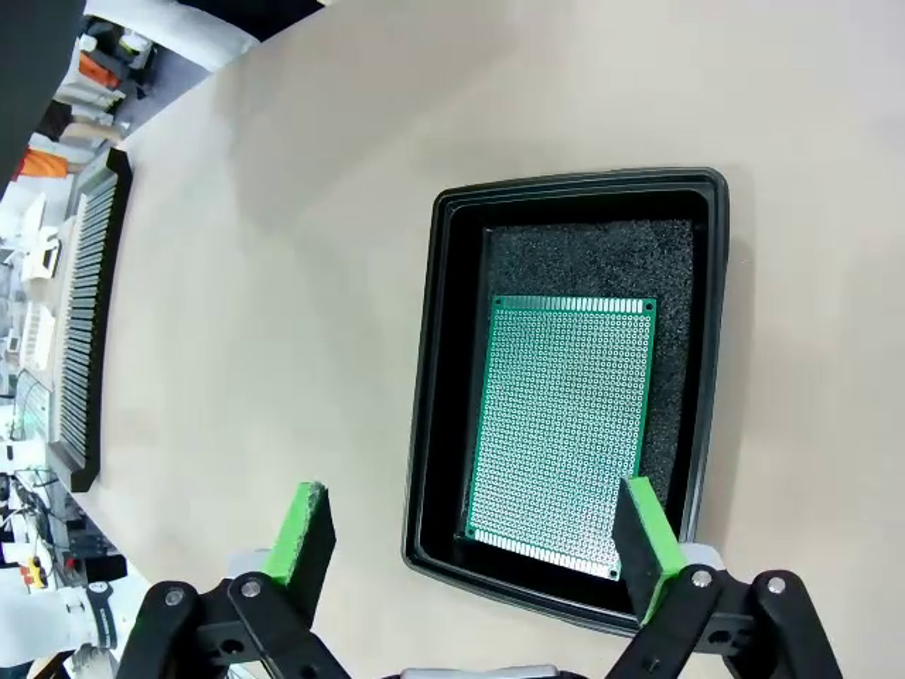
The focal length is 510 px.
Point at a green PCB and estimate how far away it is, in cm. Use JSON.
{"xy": [564, 429], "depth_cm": 22.2}
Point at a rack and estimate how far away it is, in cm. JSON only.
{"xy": [89, 326], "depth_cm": 57.1}
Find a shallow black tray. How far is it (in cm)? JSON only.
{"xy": [446, 355], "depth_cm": 24.2}
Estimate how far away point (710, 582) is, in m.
0.095
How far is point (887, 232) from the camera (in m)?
0.153
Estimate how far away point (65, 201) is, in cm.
357.8
